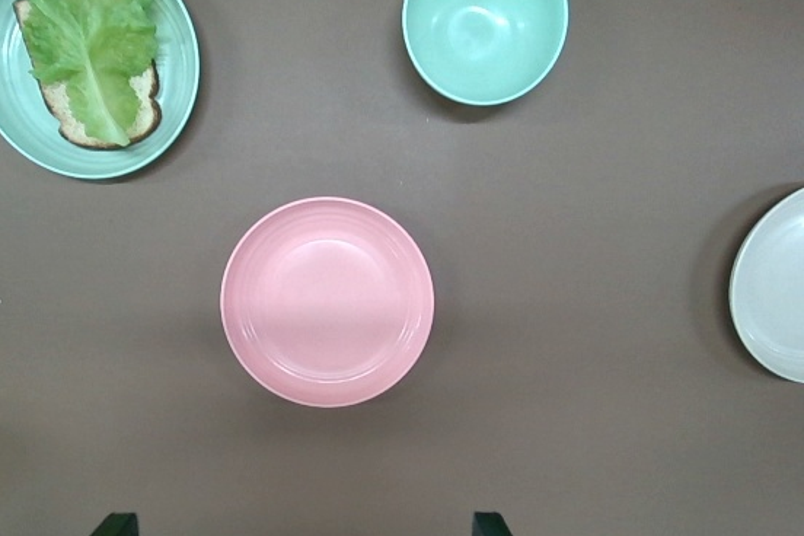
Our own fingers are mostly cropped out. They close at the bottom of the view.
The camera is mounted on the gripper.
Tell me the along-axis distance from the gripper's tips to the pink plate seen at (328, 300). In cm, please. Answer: 38.4 centimetres along the approach axis.
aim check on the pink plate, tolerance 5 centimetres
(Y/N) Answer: Y
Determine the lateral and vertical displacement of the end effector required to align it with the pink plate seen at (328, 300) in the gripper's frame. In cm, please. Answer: Move the gripper 0.4 centimetres left and 4.0 centimetres up.
